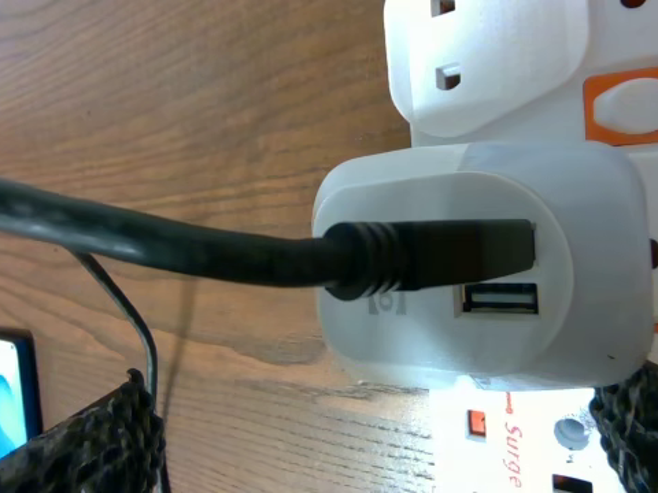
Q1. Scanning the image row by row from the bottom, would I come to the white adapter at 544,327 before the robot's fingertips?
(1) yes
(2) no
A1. (2)

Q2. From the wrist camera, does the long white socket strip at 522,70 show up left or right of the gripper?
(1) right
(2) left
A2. (1)

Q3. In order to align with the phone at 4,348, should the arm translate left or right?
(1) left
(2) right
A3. (1)

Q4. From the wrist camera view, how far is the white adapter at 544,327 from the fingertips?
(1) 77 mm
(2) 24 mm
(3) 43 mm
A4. (3)

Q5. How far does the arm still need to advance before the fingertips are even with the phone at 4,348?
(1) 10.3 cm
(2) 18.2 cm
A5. (2)

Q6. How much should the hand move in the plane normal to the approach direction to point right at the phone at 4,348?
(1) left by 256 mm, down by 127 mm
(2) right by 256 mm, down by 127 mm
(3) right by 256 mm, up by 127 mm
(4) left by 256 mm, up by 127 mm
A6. (1)

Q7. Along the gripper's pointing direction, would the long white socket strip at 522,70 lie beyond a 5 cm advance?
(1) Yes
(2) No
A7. (2)

